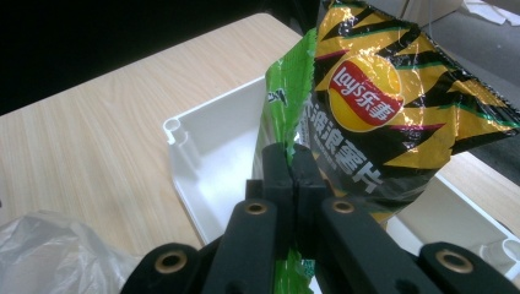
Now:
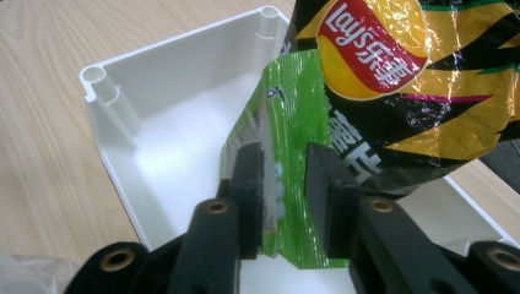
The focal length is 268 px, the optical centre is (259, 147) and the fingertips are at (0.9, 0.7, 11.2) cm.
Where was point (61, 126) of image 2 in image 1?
[144, 164]
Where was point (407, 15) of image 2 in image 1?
[386, 73]
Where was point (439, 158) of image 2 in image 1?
[419, 169]
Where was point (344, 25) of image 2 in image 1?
[345, 81]
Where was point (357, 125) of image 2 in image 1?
[362, 149]
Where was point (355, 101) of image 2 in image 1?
[358, 132]
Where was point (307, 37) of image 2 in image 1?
[321, 89]
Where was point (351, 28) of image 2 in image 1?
[350, 83]
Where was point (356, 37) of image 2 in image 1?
[354, 89]
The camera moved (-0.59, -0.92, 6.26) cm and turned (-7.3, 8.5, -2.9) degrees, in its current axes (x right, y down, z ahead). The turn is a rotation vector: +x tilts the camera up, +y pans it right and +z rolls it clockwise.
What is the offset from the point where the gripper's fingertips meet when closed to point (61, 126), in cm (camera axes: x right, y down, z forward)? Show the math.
Match in image 1: (144, 164)
Lens distortion: small
Corrected for the turn = (144, 164) rotated by (7.3, -8.5, 2.9) degrees = (93, 122)
Disparity in x = 93 - 61 = 32 px
Pixels from centre = 93 - 259 = -166 px
Depth = (focal length * move right - pixels from centre * move ahead) / disparity = (268 * (-0.59) - (-166) * 6.26) / 32 = (-158.12 - (-1039.16)) / 32 = 881.04 / 32 = 27.5 cm
Right of the camera: about -20.5 cm
Down from the camera: about -2.2 cm
Offset = (right, down, depth) - fingertips = (-20.5, -2.2, 27.5) - (0.9, 0.7, 11.2) = (-21.4, -2.9, 16.3) cm
Would the fingertips close on that exact spot? no
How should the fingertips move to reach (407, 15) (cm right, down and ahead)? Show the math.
Match in image 1: (386, 73)
Lens distortion: small
Corrected for the turn = (386, 73) rotated by (7.3, -8.5, 2.9) degrees = (349, 46)
Disparity in x = 349 - 407 = -58 px
Pixels from centre = 349 - 259 = 90 px
Depth = (focal length * move right - pixels from centre * move ahead) / disparity = (268 * (-0.59) - 90 * 6.26) / (-58) = (-158.12 - 563.4) / (-58) = -721.52 / (-58) = 12.4 cm
Right of the camera = (x - centre x) * depth / focal length = (407 - 259) * 12.4 / 268 = 6.8 cm
Down from the camera = (y - centre y) * depth / focal length = (15 - 147) * 12.4 / 268 = -6.1 cm
Offset = (right, down, depth) - fingertips = (6.8, -6.1, 12.4) - (0.9, 0.7, 11.2) = (5.9, -6.8, 1.2) cm
Would the fingertips close on that exact spot? no
